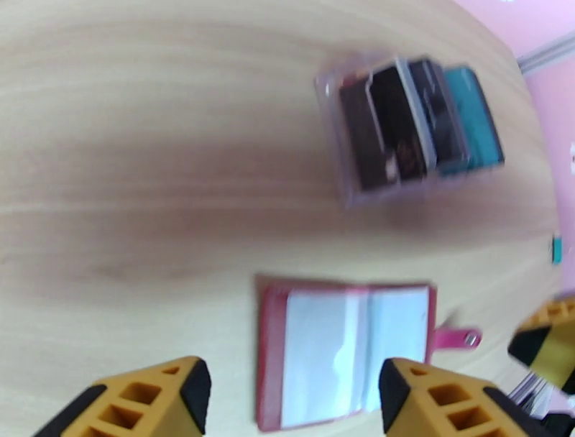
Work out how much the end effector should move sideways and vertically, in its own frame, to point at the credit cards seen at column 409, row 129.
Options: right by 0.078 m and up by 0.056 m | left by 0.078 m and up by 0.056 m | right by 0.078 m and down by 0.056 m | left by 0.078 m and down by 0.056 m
right by 0.078 m and up by 0.056 m
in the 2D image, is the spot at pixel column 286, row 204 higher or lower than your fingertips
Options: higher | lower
higher
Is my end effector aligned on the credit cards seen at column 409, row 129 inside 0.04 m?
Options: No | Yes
No
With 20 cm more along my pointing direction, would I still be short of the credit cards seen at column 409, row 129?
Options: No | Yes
No
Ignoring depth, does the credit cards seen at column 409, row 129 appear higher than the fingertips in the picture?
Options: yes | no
yes
